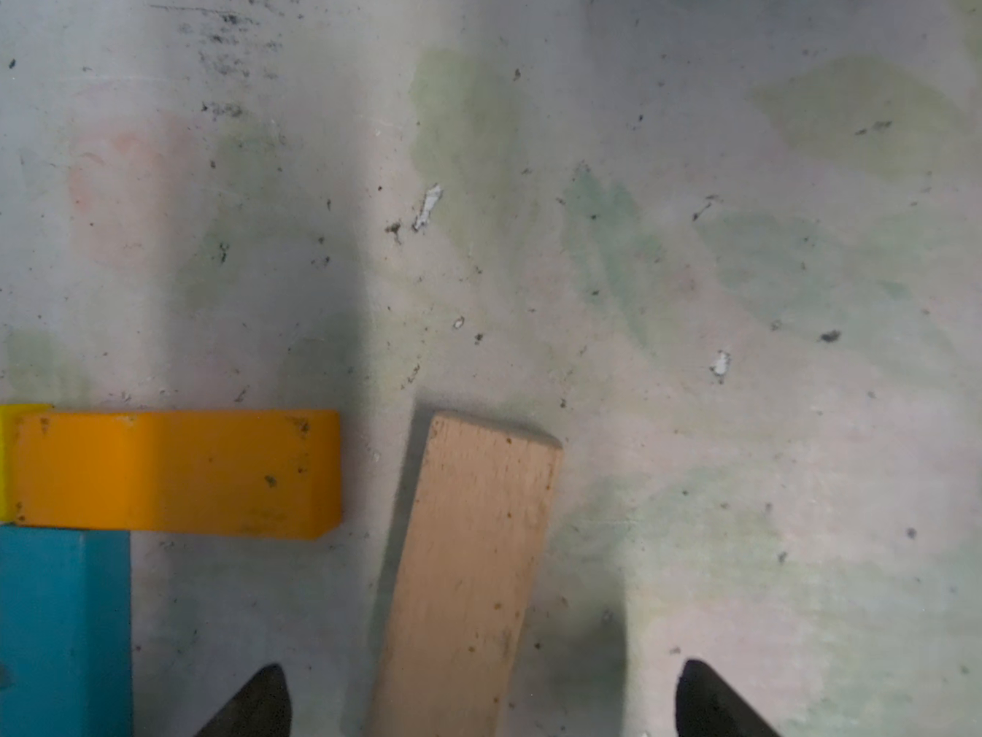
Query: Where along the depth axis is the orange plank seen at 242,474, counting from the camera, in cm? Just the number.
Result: 11.7
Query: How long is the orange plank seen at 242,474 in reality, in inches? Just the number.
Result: 3.4
